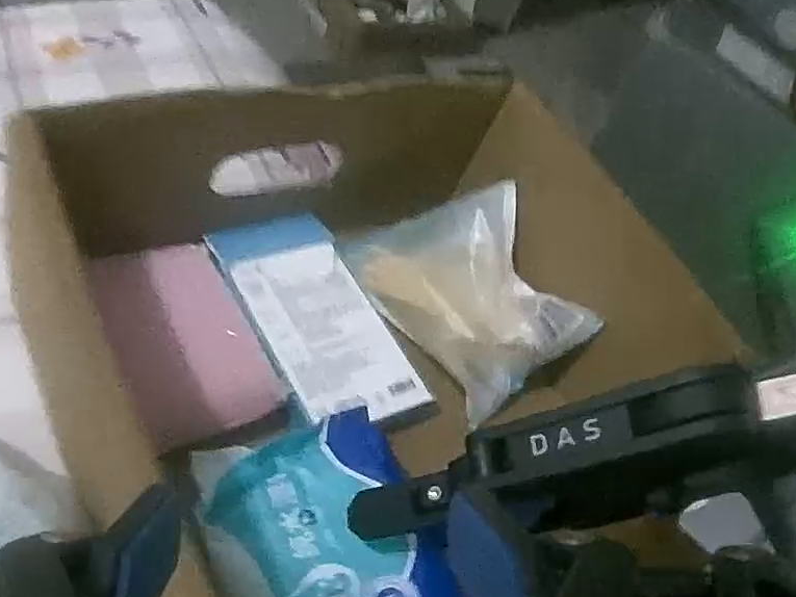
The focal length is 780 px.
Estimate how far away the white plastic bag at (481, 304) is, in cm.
42.6
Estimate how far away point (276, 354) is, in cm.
37.0
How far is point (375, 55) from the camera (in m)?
1.477
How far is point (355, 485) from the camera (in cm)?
31.0
